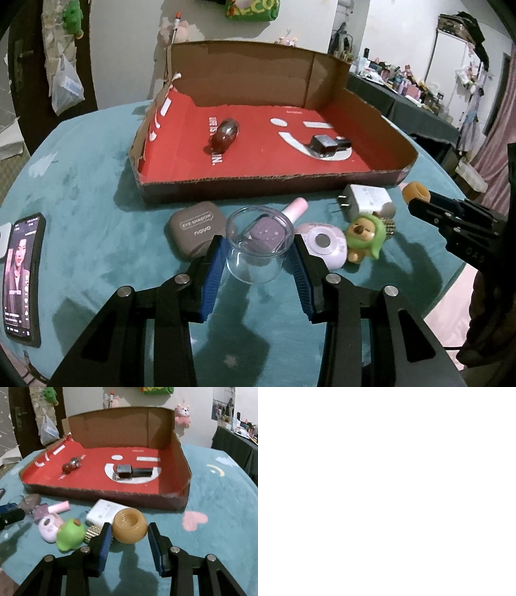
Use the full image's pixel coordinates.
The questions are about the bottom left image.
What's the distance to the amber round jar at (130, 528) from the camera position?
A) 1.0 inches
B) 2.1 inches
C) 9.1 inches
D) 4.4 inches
D

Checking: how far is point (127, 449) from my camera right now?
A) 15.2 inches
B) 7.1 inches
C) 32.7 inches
A

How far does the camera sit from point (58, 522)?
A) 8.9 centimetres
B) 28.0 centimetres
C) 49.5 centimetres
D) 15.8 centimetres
D

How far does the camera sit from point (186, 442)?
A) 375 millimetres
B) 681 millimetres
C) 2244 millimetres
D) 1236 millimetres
D

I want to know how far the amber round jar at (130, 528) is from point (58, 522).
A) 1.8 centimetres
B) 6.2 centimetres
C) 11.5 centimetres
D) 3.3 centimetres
C

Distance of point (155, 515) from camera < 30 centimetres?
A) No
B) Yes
B

